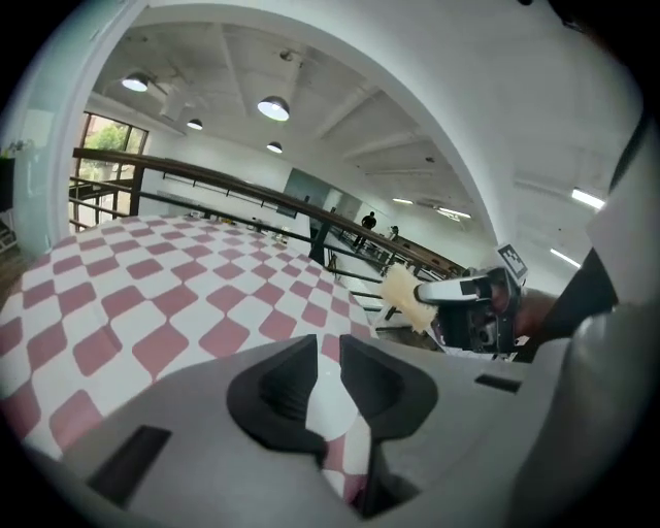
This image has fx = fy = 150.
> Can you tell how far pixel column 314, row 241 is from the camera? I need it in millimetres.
roughly 1117 millimetres
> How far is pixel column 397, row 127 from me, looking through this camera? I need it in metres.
roughly 2.752 metres
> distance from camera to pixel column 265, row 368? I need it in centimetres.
roughly 6.0 centimetres
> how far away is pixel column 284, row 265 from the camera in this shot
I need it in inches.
roughly 22.8 inches
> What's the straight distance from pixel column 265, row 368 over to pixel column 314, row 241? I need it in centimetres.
roughly 107.5 centimetres
